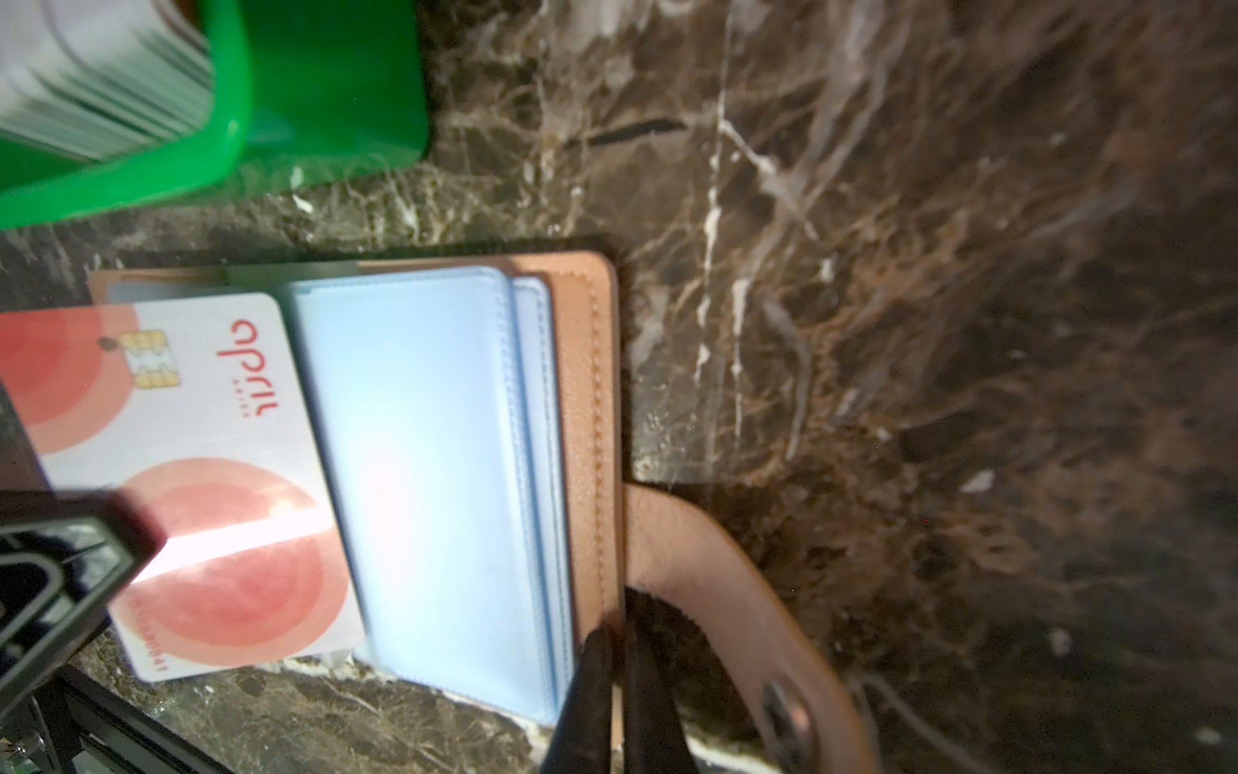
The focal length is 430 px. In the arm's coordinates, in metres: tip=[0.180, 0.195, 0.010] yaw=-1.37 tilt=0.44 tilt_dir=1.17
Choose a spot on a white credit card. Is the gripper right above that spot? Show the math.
White credit card: pixel (202, 481)
Spot straight below the gripper: (615, 646)
Offset right in the picture ≈ -0.082 m
Offset up in the picture ≈ 0.034 m
Picture right, in the arm's axes = (cos(yaw), sin(yaw)) = (cos(-1.37), sin(-1.37)) = (0.199, -0.980)
Picture up, in the arm's axes = (-sin(yaw), cos(yaw)) = (0.980, 0.199)
Move = offset right × picture right + offset up × picture up = -0.082 × (0.199, -0.980) + 0.034 × (0.980, 0.199) = (0.017, 0.087) m
Target = tip + move = (0.180, 0.195) + (0.017, 0.087) = (0.197, 0.282) m
Distance to move = √(0.017² + 0.087²) = 0.089 m
Lined up (within 0.02 m)? 0.089 ≥ 0.02, so no
